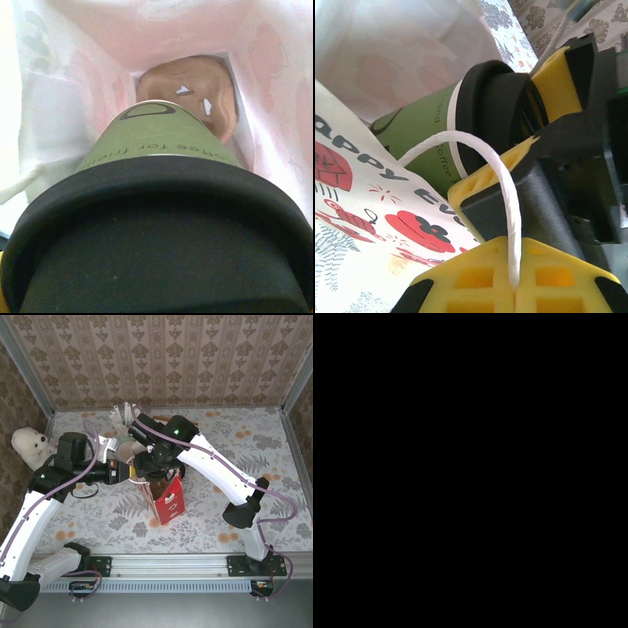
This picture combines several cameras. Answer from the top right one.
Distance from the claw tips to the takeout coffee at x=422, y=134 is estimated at 0.075 m.
